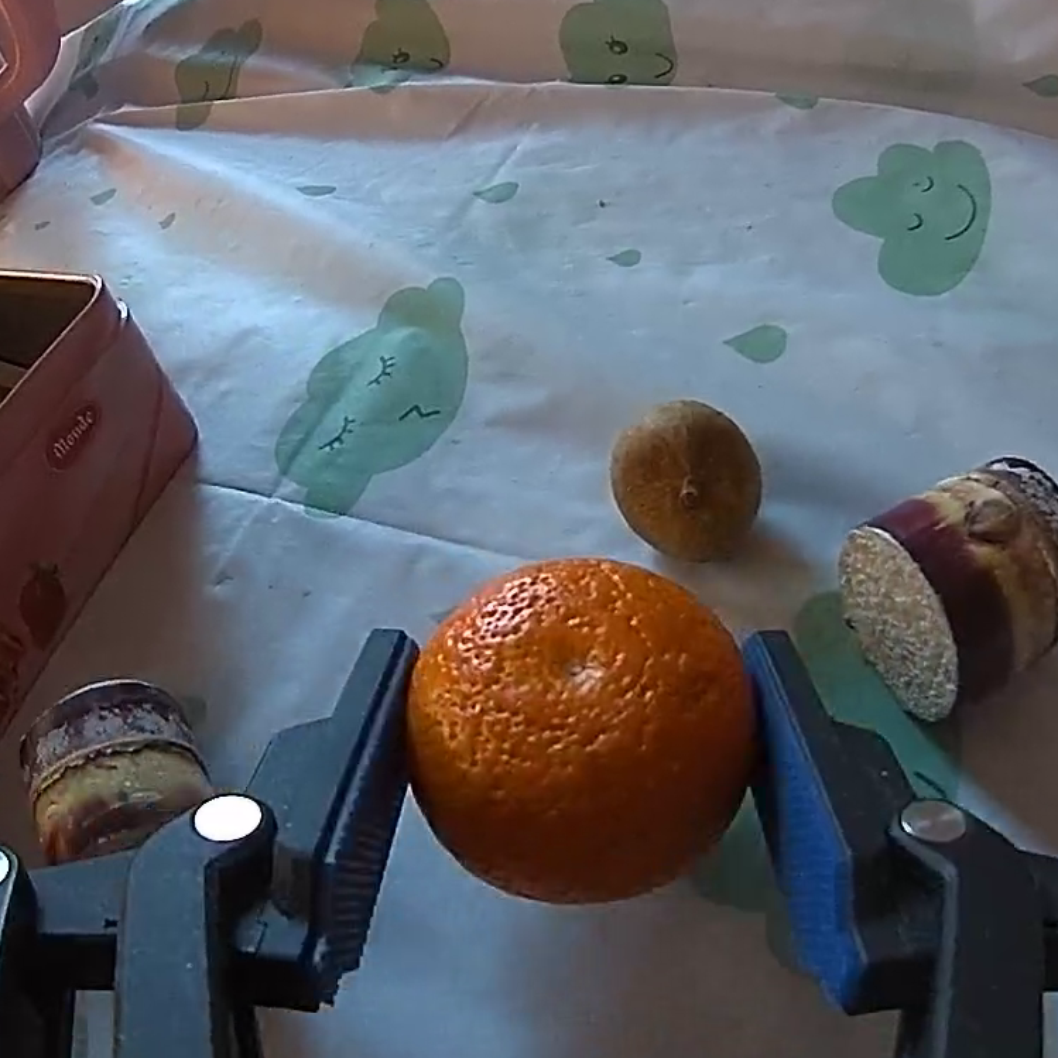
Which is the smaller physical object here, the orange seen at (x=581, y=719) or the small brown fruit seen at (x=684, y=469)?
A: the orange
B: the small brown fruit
B
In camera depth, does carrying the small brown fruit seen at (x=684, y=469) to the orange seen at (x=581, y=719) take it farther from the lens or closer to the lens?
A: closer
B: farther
A
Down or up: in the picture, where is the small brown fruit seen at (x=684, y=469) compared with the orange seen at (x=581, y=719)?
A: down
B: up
B
